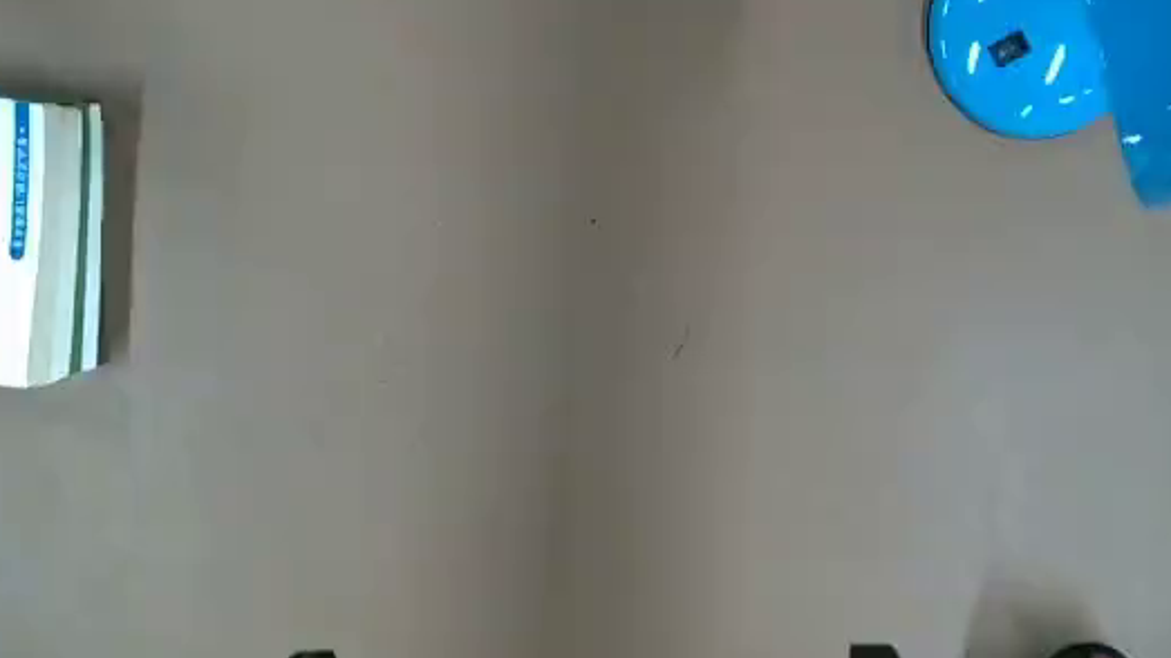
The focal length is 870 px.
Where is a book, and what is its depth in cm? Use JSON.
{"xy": [16, 166], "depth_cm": 49.8}
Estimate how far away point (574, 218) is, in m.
0.559
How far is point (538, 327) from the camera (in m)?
0.568
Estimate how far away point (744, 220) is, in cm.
56.3
